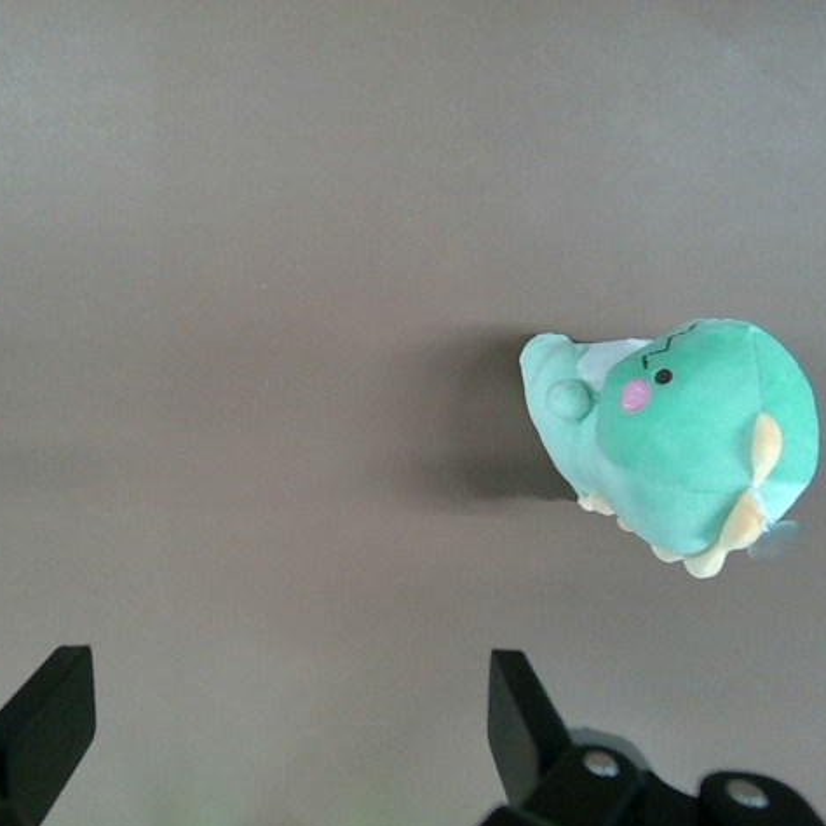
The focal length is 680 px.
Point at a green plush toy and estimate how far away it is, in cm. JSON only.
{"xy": [680, 434], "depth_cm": 32.5}
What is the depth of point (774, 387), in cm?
31.7
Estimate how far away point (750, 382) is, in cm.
31.7
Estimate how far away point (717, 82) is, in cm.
43.0
